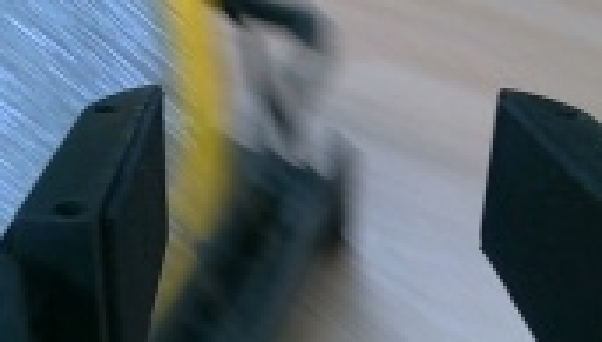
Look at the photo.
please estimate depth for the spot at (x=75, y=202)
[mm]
75
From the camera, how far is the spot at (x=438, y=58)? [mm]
277
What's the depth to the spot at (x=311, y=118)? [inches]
10.5
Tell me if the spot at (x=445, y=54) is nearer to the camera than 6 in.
Nope
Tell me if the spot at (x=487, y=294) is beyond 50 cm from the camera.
Nope
